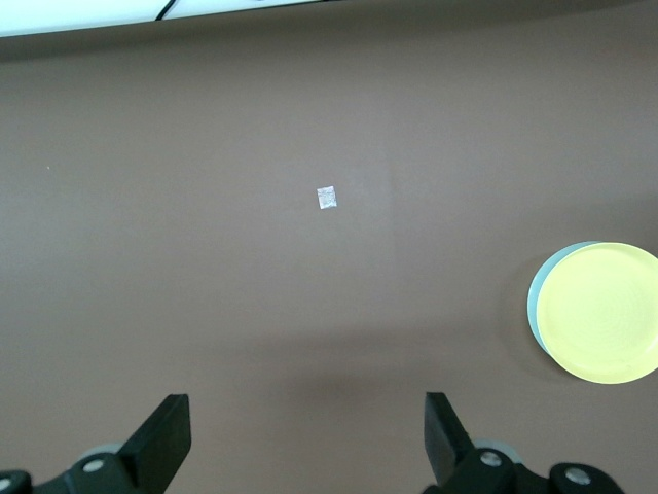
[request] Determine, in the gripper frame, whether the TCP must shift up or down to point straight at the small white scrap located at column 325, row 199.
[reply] Up.
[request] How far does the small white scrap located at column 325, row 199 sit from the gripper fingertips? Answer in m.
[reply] 0.423 m.
